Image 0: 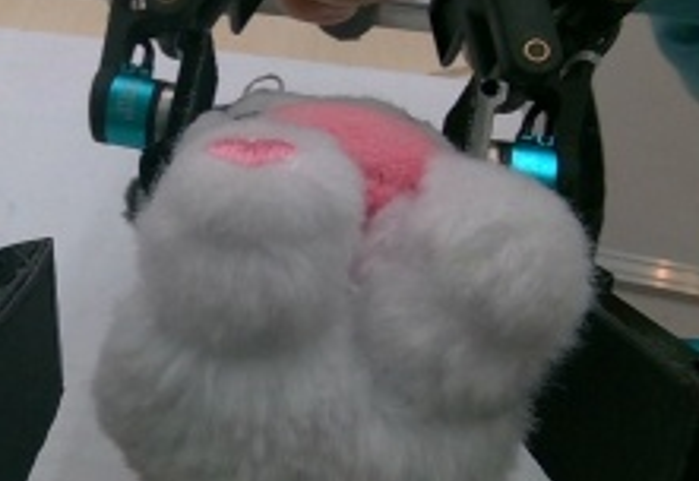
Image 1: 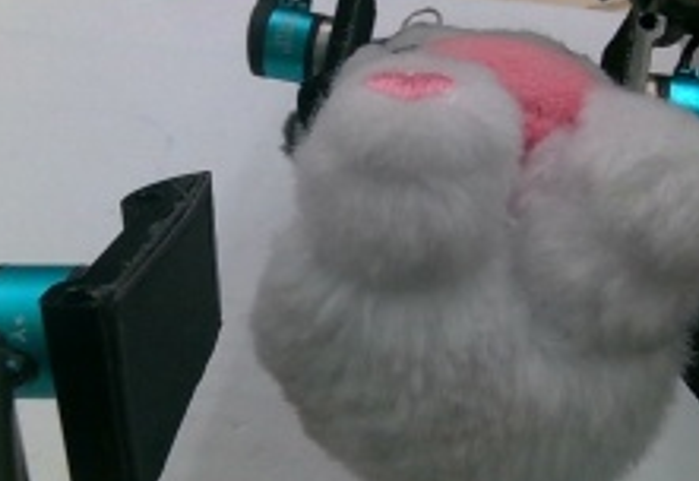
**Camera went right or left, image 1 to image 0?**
right

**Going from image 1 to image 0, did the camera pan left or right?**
right

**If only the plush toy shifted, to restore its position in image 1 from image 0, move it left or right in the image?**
right

